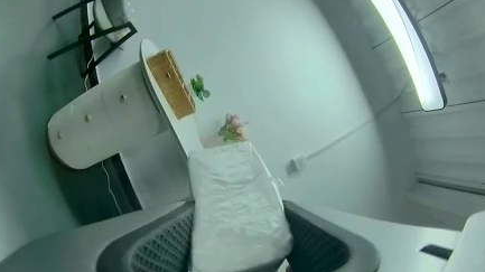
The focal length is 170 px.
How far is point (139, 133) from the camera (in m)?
0.781
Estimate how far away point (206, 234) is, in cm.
8.7
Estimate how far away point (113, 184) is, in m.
1.061
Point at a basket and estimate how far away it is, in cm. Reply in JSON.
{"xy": [164, 68], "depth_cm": 67.0}
